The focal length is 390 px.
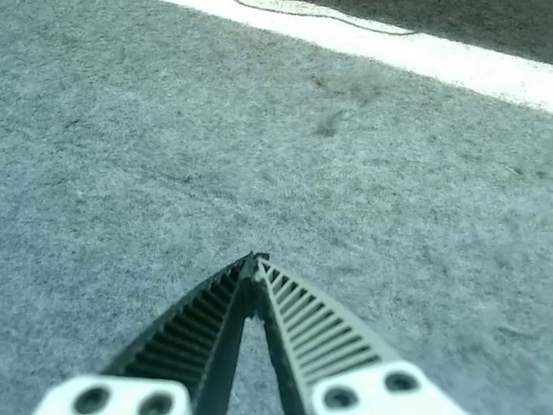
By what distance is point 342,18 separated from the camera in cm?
31.8

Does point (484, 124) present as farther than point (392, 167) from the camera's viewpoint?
Yes

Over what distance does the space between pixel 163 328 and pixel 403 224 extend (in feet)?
0.526

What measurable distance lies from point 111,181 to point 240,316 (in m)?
0.152

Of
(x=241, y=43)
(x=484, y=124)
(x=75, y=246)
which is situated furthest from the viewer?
(x=241, y=43)

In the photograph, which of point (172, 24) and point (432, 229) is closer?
point (432, 229)

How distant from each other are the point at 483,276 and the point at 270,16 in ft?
0.814

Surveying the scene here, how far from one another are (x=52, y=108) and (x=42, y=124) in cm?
1.4

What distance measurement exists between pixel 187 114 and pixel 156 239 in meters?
0.092

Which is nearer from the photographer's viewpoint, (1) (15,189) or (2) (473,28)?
(1) (15,189)

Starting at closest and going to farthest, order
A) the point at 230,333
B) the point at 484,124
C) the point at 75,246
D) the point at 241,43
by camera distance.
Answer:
1. the point at 230,333
2. the point at 75,246
3. the point at 484,124
4. the point at 241,43

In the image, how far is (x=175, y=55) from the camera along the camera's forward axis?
11.37 inches

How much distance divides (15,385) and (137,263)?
7.3cm

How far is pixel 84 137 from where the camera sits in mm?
245

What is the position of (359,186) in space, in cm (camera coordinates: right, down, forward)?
(4.8, -1.2, 23.0)

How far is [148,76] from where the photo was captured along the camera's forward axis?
276 mm

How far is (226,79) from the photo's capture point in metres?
0.277

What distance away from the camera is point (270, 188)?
228mm

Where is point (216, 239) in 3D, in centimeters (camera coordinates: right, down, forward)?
(-3.3, 1.8, 21.0)

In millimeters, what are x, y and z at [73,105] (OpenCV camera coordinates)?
(-135, -67, 259)

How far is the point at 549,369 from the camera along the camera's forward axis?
180 millimetres

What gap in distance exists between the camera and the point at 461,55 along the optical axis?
0.298m

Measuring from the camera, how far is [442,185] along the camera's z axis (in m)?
0.232
